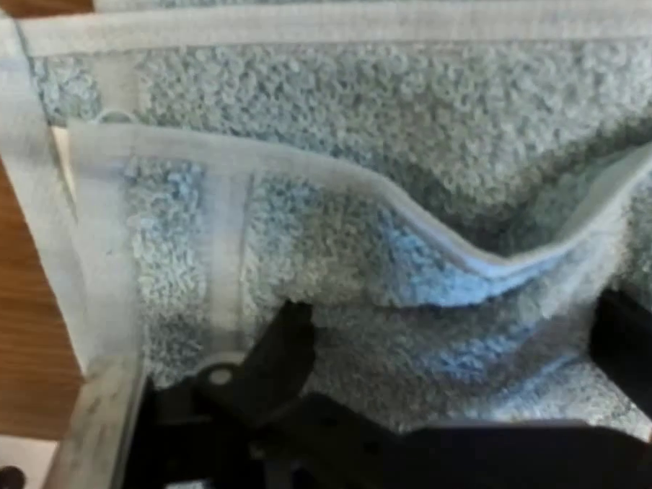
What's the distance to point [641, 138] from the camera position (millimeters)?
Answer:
Approximately 115 millimeters.
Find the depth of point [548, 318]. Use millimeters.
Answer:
The depth is 133 millimeters.
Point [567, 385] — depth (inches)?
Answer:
Depth: 5.8 inches.
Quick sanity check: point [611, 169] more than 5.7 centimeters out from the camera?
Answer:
Yes
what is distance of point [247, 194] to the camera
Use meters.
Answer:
It's about 0.123 meters away.
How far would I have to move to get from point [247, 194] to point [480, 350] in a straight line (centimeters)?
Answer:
That's roughly 7.2 centimeters.
